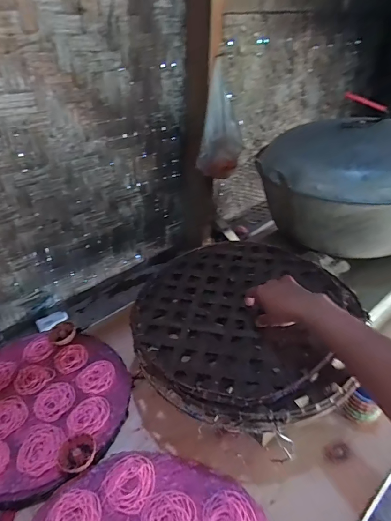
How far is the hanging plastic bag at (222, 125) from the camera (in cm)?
97.5
